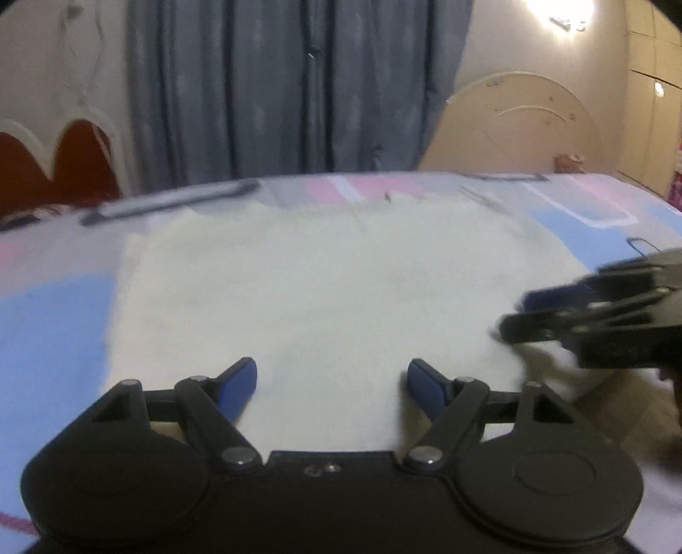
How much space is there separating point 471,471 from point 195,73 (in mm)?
1227

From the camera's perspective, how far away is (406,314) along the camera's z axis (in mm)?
194

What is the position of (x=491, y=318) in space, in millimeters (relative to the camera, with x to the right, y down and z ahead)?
(106, 19, 193)

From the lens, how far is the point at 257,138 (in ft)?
3.540

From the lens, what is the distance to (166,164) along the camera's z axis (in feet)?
3.332

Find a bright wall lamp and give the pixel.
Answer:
[559, 13]

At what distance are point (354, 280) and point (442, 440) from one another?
157 millimetres

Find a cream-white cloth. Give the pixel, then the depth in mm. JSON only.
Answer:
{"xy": [315, 293], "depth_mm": 206}

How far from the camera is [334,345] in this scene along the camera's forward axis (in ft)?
0.563

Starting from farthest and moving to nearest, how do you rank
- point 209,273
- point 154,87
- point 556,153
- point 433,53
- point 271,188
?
point 556,153 → point 433,53 → point 154,87 → point 271,188 → point 209,273

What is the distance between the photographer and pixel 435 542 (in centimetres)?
3.8

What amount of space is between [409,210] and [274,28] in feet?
3.470

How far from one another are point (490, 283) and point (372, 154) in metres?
1.089

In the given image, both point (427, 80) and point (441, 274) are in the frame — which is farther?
point (427, 80)

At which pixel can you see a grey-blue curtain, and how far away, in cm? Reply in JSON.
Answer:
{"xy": [294, 85], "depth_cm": 102.4}

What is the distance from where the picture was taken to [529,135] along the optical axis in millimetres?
1325

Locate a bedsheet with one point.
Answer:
(55, 317)

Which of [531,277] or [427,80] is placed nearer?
[531,277]

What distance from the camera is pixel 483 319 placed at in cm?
19.2

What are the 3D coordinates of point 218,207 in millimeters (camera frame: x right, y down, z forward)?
(-128, -93, 336)

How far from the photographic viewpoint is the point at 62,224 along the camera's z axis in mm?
311

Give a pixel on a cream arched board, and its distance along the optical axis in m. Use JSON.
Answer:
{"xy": [524, 127], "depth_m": 1.292}
